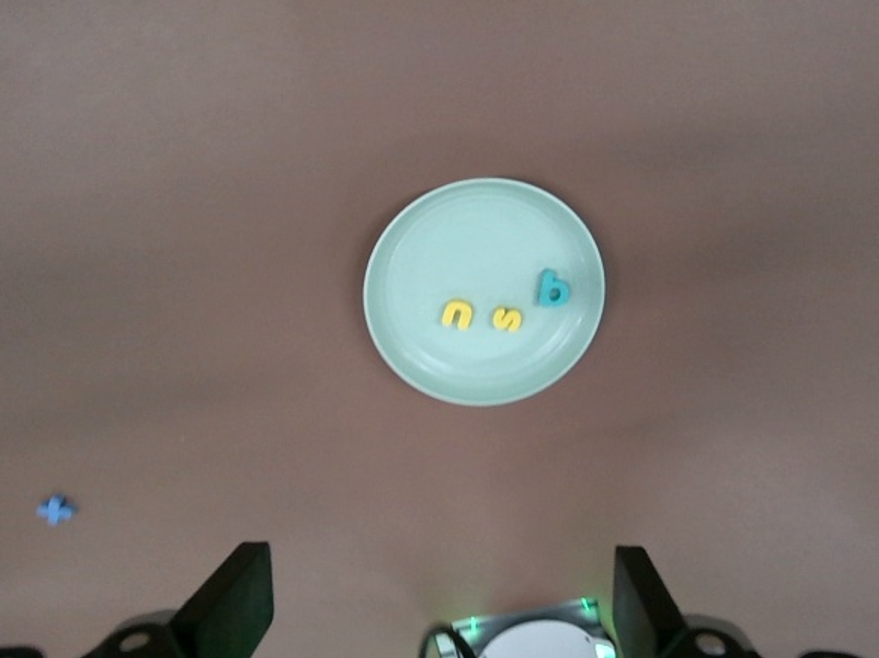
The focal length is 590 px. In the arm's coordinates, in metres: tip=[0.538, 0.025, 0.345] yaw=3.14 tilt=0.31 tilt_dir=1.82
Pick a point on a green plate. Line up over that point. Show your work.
Green plate: at (453, 231)
Going straight down, the gripper lands at: (433, 249)
Offset right in the image: about 0.017 m
Offset up in the image: about 0.014 m
Image right, in the arm's axes = (cos(yaw), sin(yaw)) = (cos(3.14), sin(3.14)) = (-1.000, 0.002)
Image up, in the arm's axes = (-sin(yaw), cos(yaw)) = (-0.002, -1.000)
Move = offset right * image right + offset up * image up = 0.017 * (-1.000, 0.002) + 0.014 * (-0.002, -1.000) = (-0.017, -0.014) m
New position = tip + move = (0.538, 0.025) + (-0.017, -0.014) = (0.521, 0.011) m
Distance to move = sqrt((-0.017)^2 + (-0.014)^2) = 0.022 m
Lined up already (within 0.02 m)? 0.022 >= 0.02, so no
